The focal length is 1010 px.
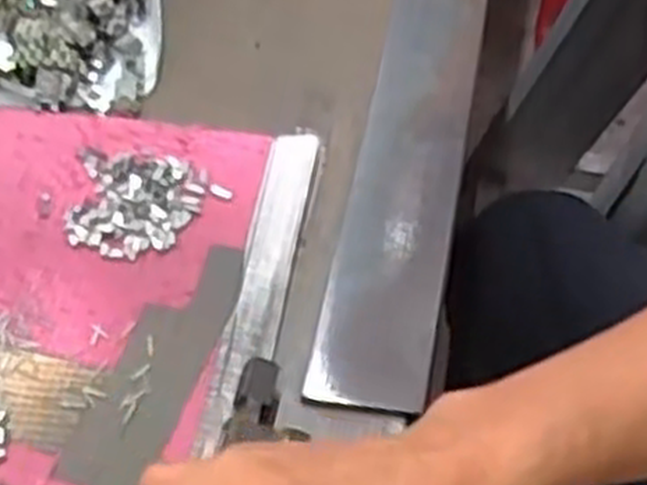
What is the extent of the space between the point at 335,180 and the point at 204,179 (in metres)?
0.06

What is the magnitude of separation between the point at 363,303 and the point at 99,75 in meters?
0.18

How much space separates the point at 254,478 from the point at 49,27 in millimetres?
284

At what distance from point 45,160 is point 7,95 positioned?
0.05 metres

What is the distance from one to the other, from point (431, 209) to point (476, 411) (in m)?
0.14

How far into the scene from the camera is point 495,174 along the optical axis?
1.17m

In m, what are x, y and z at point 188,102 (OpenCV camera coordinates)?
(-0.068, -0.072, 0.516)

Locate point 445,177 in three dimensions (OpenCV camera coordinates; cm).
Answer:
(5.7, -3.0, 46.4)

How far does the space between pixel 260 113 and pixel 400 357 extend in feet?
0.52

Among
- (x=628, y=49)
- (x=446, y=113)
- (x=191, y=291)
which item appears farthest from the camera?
(x=628, y=49)

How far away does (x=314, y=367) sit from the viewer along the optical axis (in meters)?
0.42

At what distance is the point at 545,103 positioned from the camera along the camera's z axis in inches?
41.23

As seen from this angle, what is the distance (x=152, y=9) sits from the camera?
1.722 ft

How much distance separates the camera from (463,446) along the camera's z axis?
325 millimetres

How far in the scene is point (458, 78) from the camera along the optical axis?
0.51 meters

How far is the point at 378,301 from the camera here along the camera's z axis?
17.14 inches

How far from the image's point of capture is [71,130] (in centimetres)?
48.7

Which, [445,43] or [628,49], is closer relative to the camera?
[445,43]

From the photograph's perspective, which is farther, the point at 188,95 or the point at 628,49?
the point at 628,49

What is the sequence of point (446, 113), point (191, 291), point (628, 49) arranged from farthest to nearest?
point (628, 49) → point (446, 113) → point (191, 291)

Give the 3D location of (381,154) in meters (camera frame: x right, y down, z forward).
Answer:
(0.028, -0.042, 0.479)

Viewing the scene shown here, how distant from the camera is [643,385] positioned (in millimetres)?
346

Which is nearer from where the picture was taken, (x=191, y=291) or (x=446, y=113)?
(x=191, y=291)
